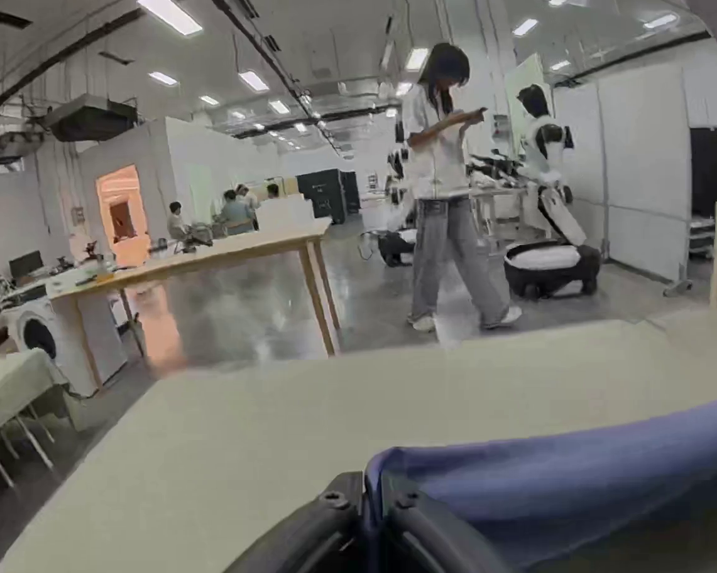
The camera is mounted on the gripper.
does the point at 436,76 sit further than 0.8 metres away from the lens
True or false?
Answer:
true
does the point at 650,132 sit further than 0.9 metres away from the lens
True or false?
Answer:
true
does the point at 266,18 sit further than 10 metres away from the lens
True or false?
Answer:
false
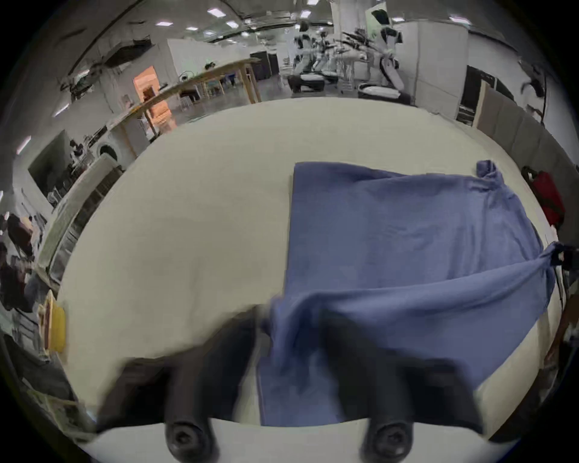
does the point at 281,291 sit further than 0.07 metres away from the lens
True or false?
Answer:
true
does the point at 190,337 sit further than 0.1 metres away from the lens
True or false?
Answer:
true
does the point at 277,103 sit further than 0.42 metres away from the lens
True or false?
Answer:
true
